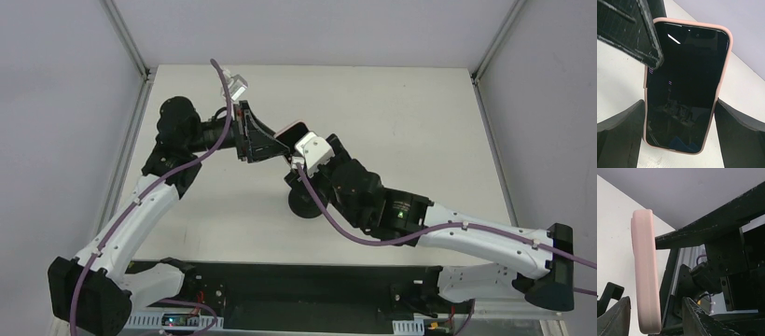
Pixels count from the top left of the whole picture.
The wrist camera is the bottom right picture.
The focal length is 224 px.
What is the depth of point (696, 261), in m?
0.769
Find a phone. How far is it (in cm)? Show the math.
Location: (645, 273)
Endpoints: (641, 210), (650, 333)
Span in the image = sqrt((650 - 641)^2 + (333 - 210)^2) = 123 px
Physical span ≈ 7.8 cm
Distance from the camera = focal length * physical span / span in the image = 224 * 7.8 / 123 = 14.2 cm
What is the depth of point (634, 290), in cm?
56.6
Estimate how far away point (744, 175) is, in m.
0.691
